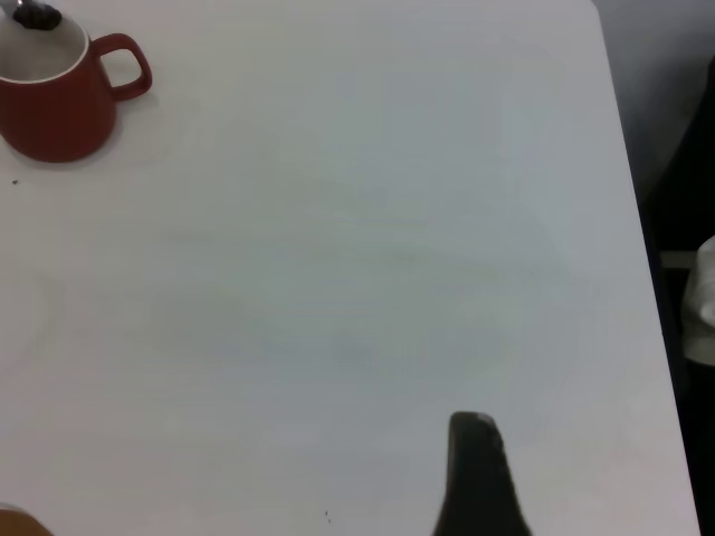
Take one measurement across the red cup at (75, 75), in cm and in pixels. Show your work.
True size ~ 10.2 cm
Opposite edges: (75, 24), (75, 159)
Size in the image = 159 - 24 = 135 px
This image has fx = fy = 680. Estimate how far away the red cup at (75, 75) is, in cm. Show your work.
Depth = focal length * true size / size in the image = 680 * 10.2 / 135 = 51.4 cm
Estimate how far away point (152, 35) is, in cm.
63.1
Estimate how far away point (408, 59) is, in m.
0.643
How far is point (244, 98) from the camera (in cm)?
60.4
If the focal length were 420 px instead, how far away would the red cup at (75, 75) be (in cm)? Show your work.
Depth = focal length * true size / size in the image = 420 * 10.2 / 135 = 31.7 cm
